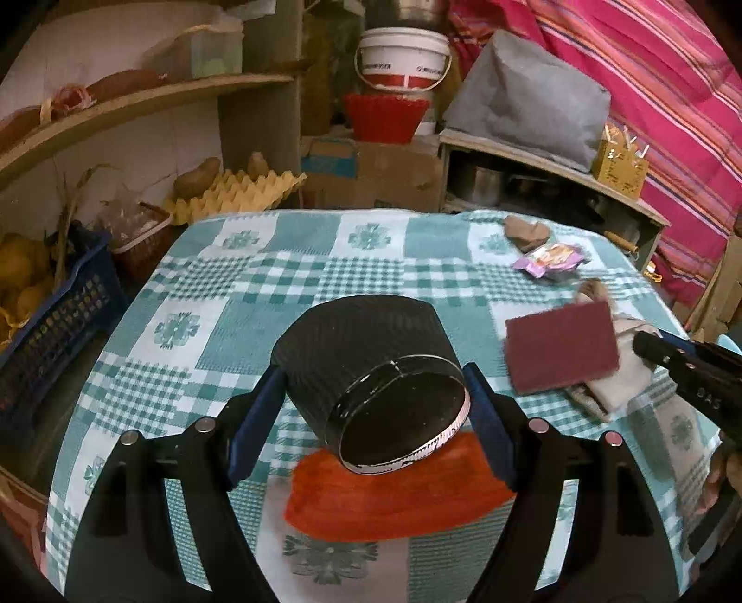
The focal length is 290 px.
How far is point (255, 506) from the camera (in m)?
0.117
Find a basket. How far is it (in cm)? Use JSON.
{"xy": [140, 256], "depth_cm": 33.3}
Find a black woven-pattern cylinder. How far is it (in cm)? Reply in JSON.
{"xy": [372, 367], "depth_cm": 9.4}
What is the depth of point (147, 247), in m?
0.341
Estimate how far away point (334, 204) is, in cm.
71.7
